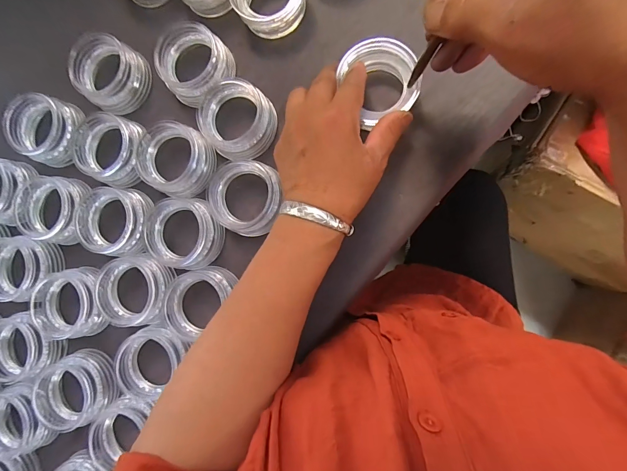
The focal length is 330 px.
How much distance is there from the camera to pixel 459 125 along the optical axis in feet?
0.92

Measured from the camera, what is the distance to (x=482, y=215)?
1.676 feet

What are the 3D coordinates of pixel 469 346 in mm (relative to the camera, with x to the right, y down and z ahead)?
(107, 76, 225)

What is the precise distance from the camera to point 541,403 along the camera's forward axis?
17.7cm

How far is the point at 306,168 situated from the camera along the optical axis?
0.767 feet

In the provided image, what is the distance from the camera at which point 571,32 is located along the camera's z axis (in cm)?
14.2

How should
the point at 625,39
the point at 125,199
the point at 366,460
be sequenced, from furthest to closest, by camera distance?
1. the point at 125,199
2. the point at 366,460
3. the point at 625,39

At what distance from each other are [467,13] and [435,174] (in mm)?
133

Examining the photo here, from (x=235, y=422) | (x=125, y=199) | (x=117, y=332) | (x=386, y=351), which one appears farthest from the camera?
(x=117, y=332)

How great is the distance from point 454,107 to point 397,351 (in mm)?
209

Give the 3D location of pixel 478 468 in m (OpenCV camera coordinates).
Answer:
(0.078, 0.111, 0.156)

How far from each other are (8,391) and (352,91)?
16.40 inches

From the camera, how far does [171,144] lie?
33.5cm

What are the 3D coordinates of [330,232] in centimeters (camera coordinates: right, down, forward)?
(1.2, -0.2, 22.9)

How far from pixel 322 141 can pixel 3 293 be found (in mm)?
346

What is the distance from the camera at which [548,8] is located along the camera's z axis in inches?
5.57

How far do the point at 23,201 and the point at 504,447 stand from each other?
45.0 centimetres

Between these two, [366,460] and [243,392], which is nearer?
[366,460]

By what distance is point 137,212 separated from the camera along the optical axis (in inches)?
12.12

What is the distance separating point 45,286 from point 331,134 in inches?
12.34

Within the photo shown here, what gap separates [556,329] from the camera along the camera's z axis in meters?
0.92

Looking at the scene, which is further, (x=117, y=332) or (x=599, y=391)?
(x=117, y=332)

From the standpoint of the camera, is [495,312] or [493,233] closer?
[495,312]
